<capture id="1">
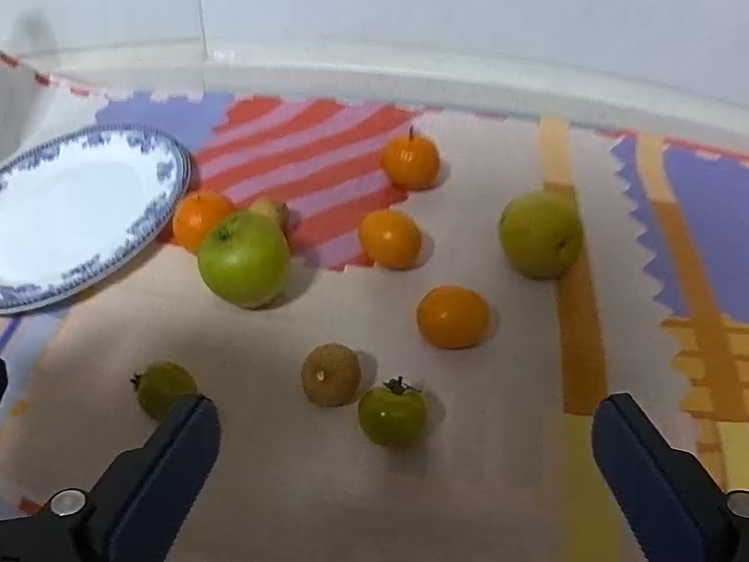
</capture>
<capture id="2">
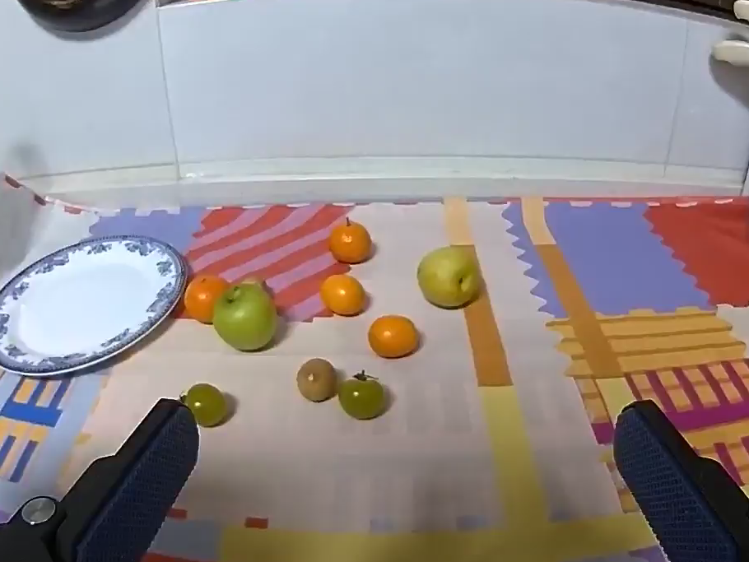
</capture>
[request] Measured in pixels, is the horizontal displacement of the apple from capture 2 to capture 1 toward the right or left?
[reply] Left
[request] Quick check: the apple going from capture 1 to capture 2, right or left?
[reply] Right
